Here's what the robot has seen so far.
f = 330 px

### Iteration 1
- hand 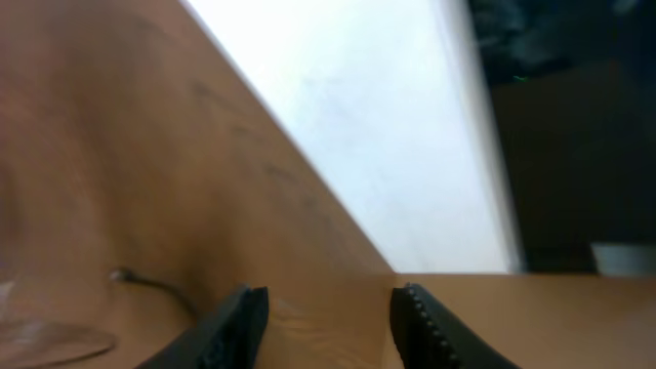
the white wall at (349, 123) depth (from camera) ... 64.4 cm
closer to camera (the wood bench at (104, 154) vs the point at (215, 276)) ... the wood bench at (104, 154)

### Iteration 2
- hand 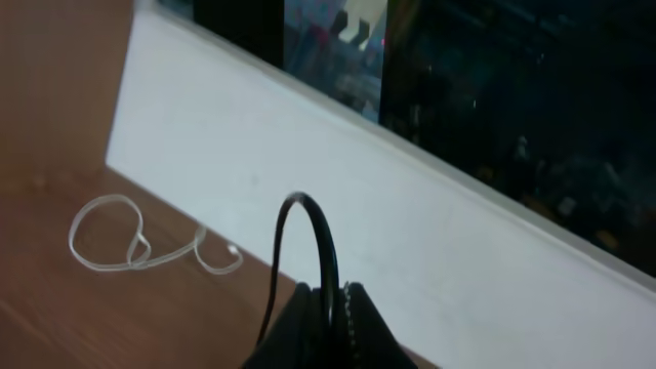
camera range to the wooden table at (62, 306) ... 47.1 cm
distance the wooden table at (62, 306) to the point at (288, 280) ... 38.6 cm
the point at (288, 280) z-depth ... 72.1 cm
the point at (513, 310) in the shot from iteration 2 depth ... 62.1 cm
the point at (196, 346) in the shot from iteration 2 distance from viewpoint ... 51.1 cm

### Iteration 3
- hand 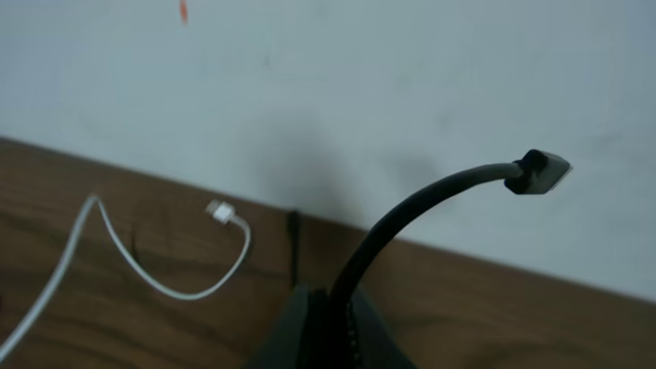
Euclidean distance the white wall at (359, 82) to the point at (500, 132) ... 9.8 cm
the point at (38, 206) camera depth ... 28.5 cm
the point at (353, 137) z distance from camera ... 24.3 cm

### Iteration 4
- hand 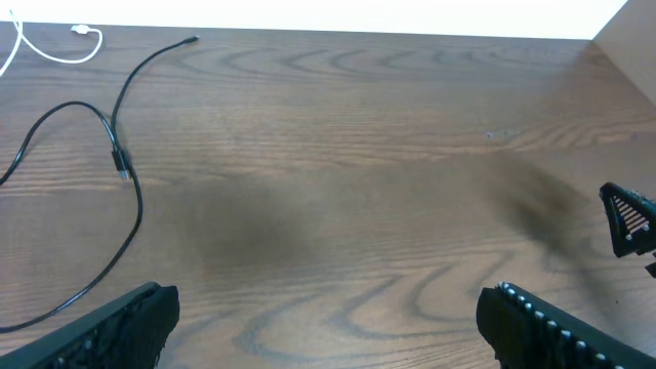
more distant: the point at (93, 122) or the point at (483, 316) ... the point at (93, 122)
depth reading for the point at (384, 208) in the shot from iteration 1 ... 84.6 cm
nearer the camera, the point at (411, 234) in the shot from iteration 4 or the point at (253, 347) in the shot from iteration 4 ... the point at (253, 347) in the shot from iteration 4
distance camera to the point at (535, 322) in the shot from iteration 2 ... 61.6 cm
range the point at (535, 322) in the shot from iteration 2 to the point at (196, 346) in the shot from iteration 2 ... 59.9 cm
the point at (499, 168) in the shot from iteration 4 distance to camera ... 58.4 cm
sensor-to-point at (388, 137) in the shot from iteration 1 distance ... 64.9 cm
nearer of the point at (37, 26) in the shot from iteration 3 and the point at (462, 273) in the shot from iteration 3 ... the point at (37, 26) in the shot from iteration 3
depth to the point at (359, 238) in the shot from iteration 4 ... 46.1 cm
